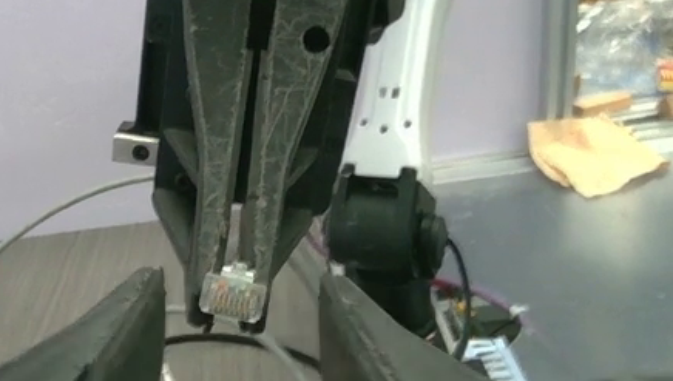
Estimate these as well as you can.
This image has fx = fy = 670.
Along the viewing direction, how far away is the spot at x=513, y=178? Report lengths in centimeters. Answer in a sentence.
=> Looking through the camera, the spot at x=513, y=178 is about 82 centimeters away.
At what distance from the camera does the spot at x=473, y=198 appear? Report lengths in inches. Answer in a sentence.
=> In camera coordinates, the spot at x=473, y=198 has a depth of 31 inches.
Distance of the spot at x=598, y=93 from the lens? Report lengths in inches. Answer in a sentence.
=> The z-distance from the camera to the spot at x=598, y=93 is 40 inches.
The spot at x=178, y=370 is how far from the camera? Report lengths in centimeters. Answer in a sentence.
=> Seen from the camera, the spot at x=178, y=370 lies at a depth of 56 centimeters.
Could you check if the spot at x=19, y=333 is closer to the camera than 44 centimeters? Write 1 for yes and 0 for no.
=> 0
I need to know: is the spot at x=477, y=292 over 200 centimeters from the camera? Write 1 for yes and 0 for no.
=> 0
